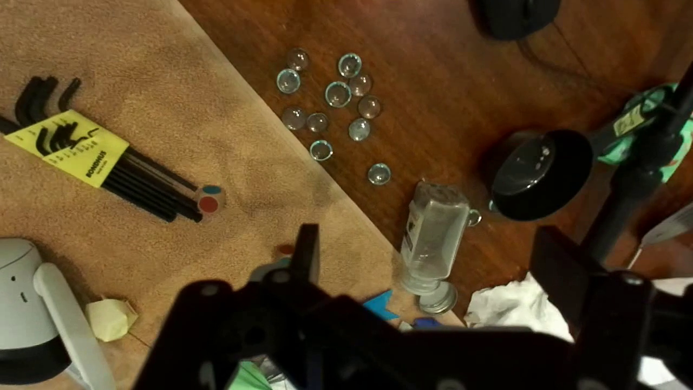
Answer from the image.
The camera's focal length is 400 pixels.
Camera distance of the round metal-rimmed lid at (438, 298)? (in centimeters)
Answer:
42 cm
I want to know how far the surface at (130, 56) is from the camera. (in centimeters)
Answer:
30 cm
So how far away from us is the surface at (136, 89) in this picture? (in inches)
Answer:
12 in
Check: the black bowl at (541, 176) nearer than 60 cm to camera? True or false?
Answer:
True
